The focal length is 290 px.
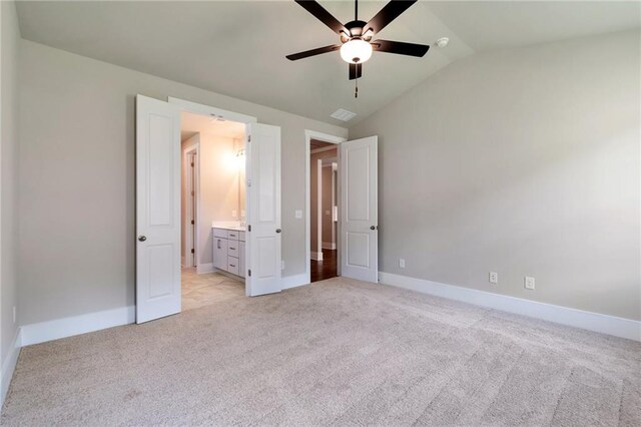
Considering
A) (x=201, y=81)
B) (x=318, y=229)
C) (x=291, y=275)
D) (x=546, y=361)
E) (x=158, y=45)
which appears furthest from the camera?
(x=318, y=229)

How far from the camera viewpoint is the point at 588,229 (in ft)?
9.70

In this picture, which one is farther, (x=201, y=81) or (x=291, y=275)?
(x=291, y=275)

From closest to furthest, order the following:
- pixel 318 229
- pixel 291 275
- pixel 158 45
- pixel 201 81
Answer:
pixel 158 45, pixel 201 81, pixel 291 275, pixel 318 229

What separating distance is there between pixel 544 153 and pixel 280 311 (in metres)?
3.46

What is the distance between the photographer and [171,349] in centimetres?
248

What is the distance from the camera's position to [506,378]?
6.81 ft

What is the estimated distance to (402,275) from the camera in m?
4.50

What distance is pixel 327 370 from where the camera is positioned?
7.09ft

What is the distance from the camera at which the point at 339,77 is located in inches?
152

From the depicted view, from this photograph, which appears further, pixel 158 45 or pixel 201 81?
pixel 201 81

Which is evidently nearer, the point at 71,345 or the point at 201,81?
the point at 71,345

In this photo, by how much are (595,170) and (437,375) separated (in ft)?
8.63

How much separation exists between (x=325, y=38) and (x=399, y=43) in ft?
3.85

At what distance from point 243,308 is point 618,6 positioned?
4681 millimetres

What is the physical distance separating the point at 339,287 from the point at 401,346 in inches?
77.2

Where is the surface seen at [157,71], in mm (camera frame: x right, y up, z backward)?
(-1772, 1543, -3152)

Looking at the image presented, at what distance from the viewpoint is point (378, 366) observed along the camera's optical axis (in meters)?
2.22

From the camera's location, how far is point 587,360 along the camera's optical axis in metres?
2.33

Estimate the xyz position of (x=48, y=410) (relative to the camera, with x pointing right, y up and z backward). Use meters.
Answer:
(-1.61, -1.17, -1.72)

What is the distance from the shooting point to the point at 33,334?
256 cm

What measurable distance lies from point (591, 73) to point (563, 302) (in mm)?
2381

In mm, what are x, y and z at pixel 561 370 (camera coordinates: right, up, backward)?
(1818, -1183, -2186)
